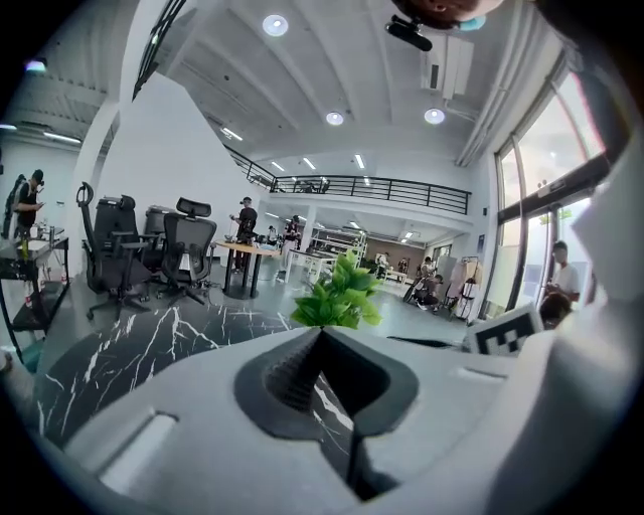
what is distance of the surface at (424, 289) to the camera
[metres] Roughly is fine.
approx. 3.48 metres
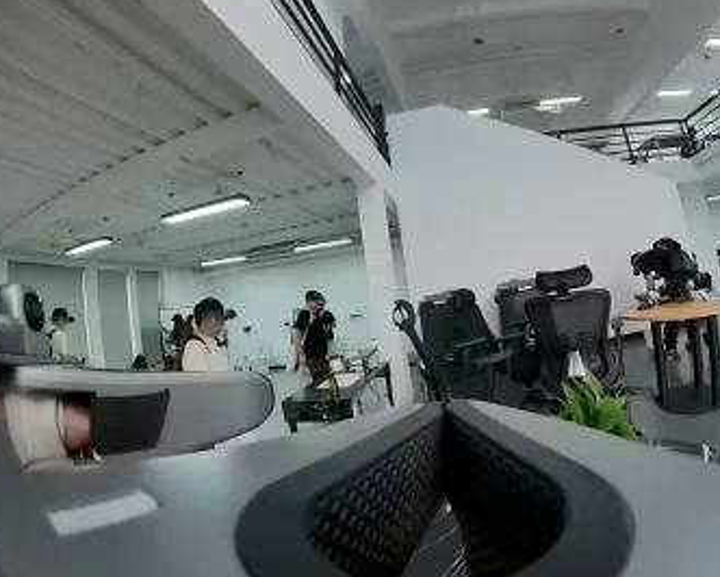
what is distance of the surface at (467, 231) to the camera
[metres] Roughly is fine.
approx. 3.76 metres
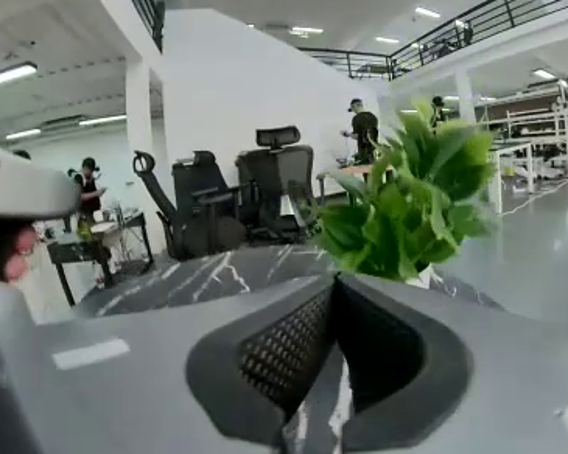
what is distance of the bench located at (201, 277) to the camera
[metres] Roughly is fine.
approx. 0.58 metres
